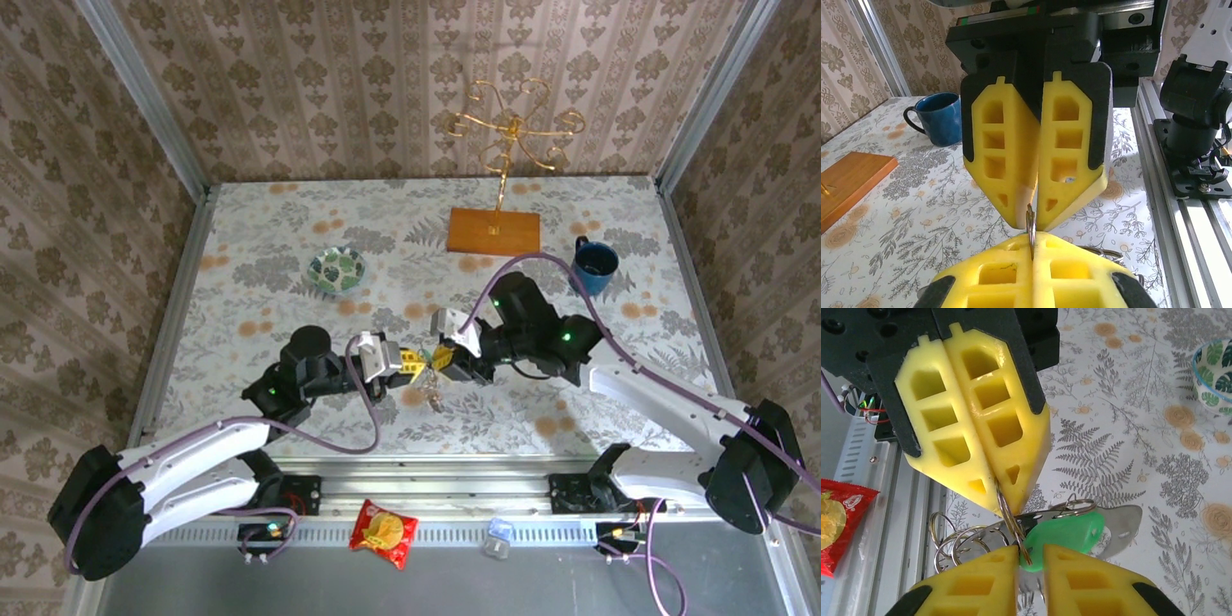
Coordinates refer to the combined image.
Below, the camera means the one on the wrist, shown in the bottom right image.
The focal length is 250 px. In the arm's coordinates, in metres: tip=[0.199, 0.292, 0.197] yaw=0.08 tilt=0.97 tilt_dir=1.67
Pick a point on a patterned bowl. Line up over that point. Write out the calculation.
Patterned bowl: at (1216, 372)
Going straight down, the gripper lands at: (1037, 589)
Gap right in the picture ≈ 0.267 m
Gap up in the picture ≈ 0.268 m
Picture right, in the arm's axes = (cos(yaw), sin(yaw)) = (cos(0.08), sin(0.08)) = (0.997, 0.080)
Picture up, in the arm's axes = (-sin(yaw), cos(yaw)) = (-0.080, 0.997)
Move = gap right * picture right + gap up * picture up = 0.267 * (0.997, 0.080) + 0.268 * (-0.080, 0.997) = (0.245, 0.289) m
Goal = tip + move = (0.199, 0.292) + (0.245, 0.289) = (0.444, 0.581) m
Length of the move = sqrt(0.245^2 + 0.289^2) = 0.379 m
Lined up to begin with (within 0.02 m)? 0.379 >= 0.02, so no
